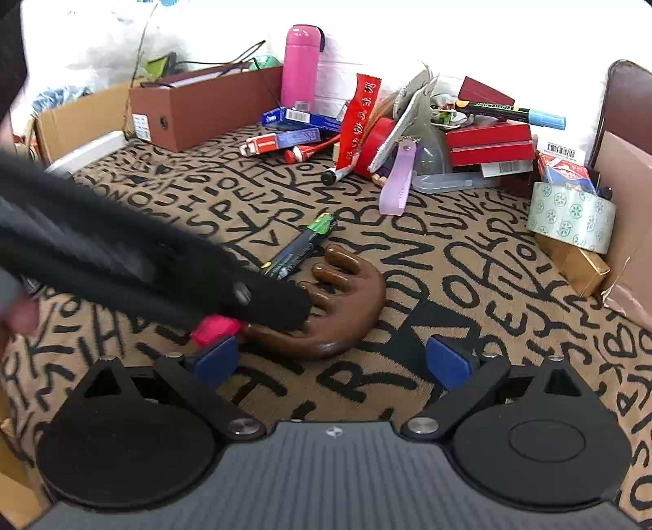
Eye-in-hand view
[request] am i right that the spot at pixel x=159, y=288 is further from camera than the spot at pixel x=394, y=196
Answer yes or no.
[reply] No.
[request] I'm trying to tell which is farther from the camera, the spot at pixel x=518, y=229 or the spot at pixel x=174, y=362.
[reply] spot at pixel x=518, y=229
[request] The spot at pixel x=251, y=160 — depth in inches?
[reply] 14.3
